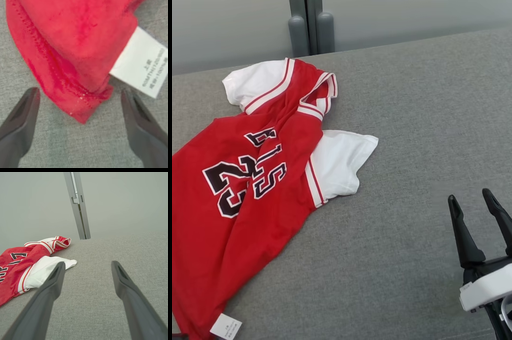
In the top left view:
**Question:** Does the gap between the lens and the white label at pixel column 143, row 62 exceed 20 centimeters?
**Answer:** no

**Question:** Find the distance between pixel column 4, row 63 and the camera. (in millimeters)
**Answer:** approx. 134 millimeters

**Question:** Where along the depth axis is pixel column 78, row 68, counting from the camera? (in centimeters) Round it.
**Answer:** approx. 10 centimeters

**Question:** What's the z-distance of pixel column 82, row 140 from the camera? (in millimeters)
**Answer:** approx. 127 millimeters

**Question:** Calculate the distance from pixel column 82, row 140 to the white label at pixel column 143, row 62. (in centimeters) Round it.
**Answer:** approx. 6 centimeters

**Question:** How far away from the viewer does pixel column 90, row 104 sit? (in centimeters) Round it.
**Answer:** approx. 11 centimeters

